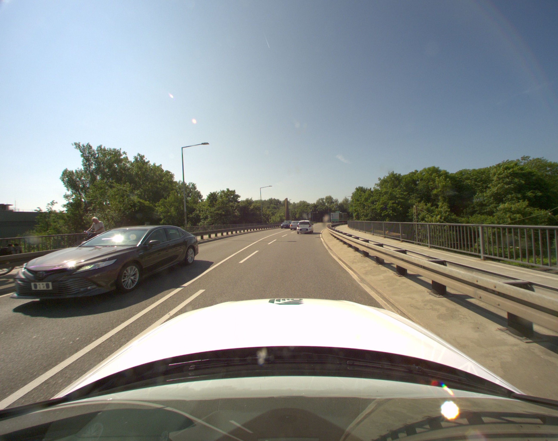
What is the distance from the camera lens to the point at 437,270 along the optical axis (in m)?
3.23

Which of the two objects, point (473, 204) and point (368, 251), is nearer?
point (368, 251)

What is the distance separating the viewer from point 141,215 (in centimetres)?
4673

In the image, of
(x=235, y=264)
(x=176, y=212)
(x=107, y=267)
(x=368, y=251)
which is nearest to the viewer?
(x=107, y=267)

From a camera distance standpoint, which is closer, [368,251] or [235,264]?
[368,251]

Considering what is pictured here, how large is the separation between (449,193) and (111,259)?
256 feet

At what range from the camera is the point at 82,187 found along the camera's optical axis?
187 feet

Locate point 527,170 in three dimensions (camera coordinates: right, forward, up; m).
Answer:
(59.70, 50.99, 11.73)

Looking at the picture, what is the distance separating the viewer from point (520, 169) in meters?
51.9

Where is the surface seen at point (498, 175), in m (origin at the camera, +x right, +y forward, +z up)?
(54.87, 53.11, 10.88)

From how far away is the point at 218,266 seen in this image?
23.9 feet

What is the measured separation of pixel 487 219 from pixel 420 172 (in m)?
22.0

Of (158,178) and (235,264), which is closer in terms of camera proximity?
(235,264)

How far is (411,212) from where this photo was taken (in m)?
52.3

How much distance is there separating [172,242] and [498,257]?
29.3ft

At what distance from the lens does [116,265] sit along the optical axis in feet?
15.7

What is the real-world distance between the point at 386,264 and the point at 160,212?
50217mm

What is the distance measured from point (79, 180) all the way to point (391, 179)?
301 feet

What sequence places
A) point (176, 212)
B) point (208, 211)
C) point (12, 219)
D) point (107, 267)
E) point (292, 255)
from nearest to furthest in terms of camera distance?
point (107, 267)
point (292, 255)
point (208, 211)
point (176, 212)
point (12, 219)

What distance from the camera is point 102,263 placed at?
4751 millimetres

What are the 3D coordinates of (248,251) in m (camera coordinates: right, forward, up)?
(-1.78, 10.79, -1.63)

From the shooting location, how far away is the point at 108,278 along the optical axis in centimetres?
467

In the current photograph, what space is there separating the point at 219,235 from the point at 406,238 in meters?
18.1
